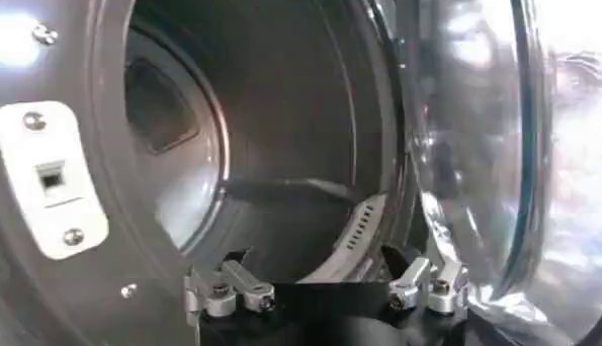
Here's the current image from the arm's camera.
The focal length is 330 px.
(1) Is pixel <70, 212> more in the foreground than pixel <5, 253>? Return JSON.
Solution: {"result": false}
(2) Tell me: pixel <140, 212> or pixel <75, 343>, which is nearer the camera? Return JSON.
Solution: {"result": "pixel <75, 343>"}
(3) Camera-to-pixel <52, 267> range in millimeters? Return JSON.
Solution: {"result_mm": 173}
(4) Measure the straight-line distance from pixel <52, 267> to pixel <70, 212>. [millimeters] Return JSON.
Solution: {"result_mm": 29}
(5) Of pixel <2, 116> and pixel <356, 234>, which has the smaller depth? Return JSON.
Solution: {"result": "pixel <2, 116>"}
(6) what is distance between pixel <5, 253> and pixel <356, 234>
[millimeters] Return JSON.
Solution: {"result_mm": 394}
